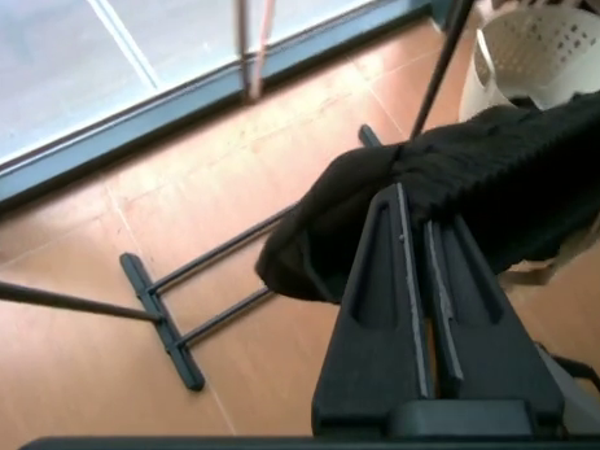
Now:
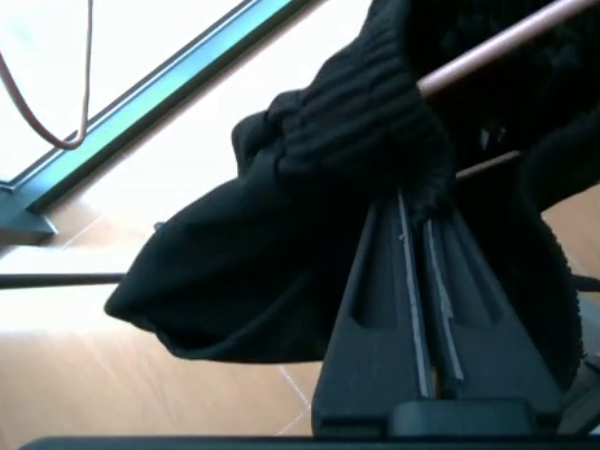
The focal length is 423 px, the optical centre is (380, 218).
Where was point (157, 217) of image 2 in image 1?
[129, 247]
